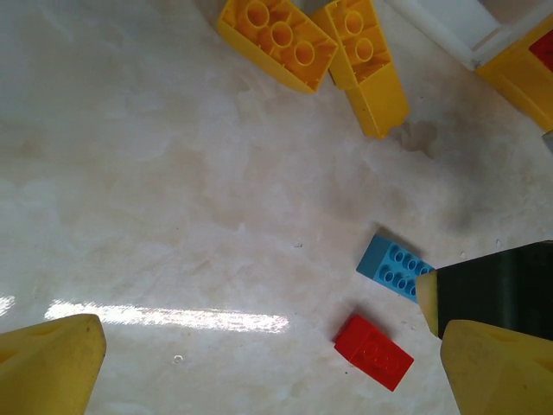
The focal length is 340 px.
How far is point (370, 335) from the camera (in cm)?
25.0
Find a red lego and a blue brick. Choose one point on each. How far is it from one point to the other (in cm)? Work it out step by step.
Red lego: pixel (365, 347), depth: about 25.1 cm
Blue brick: pixel (386, 263), depth: about 24.7 cm
Difference across the image: about 6.5 cm
Depth difference = 25.1 - 24.7 = 0.4 cm
Straight-line distance = sqrt(difference across the image^2 + depth difference^2) = sqrt(6.5^2 + 0.4^2) = 6.5 cm
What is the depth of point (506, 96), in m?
0.259
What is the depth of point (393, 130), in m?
0.250
